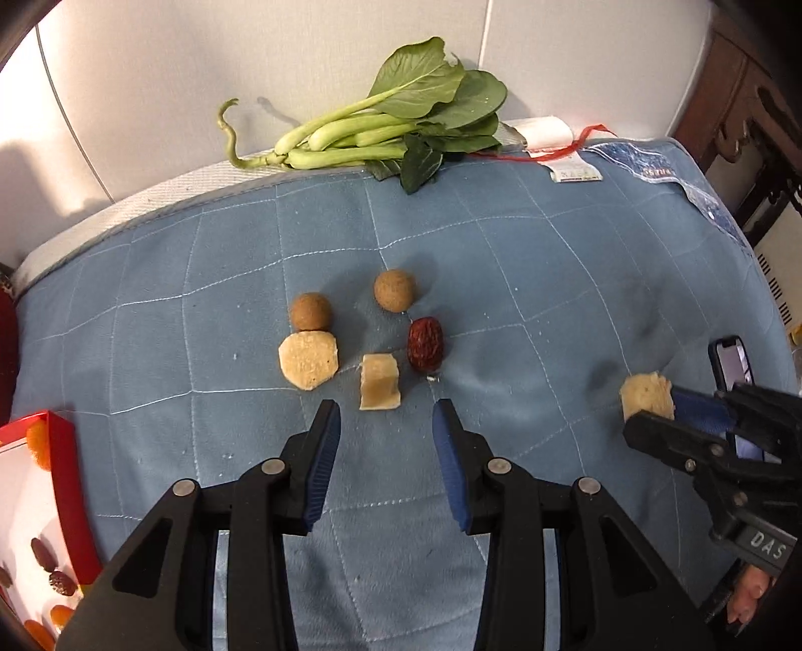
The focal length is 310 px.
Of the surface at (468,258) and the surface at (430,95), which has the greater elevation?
surface at (430,95)

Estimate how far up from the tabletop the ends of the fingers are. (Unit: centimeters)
1.6

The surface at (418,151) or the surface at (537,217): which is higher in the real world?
surface at (418,151)

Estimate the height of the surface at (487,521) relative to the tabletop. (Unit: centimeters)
7.0

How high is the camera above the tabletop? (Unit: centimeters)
14.9

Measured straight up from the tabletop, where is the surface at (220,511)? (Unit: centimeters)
7.1

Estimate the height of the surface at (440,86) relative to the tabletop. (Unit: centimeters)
6.3

